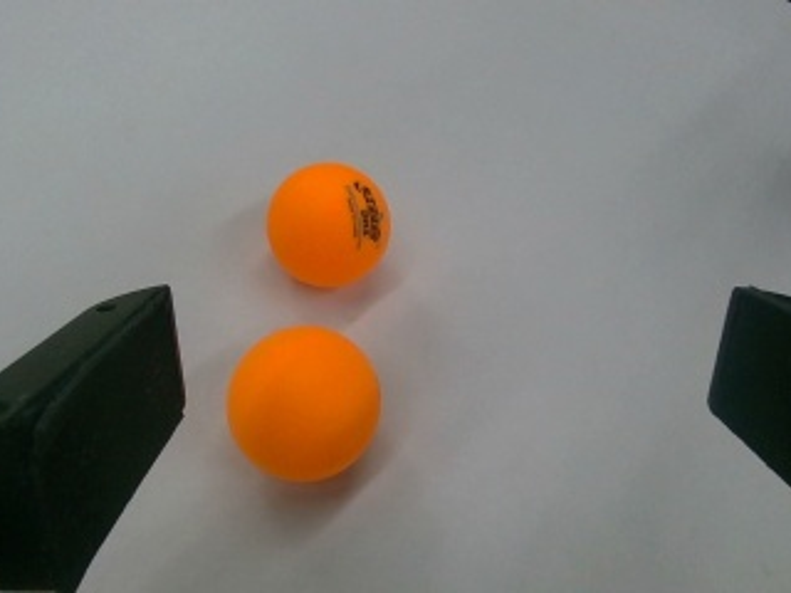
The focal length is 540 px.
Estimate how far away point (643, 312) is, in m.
0.202
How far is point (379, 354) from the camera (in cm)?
17.6
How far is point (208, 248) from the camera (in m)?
0.188
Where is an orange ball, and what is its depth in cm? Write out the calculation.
Location: (302, 389)
Edge pixels: (304, 327), (304, 480)
Span in the image = 480 − 327 = 153 px
True span ≈ 3.8 cm
Depth = focal length × true span ÷ span in the image = 540 × 3.8 ÷ 153 = 13.4 cm
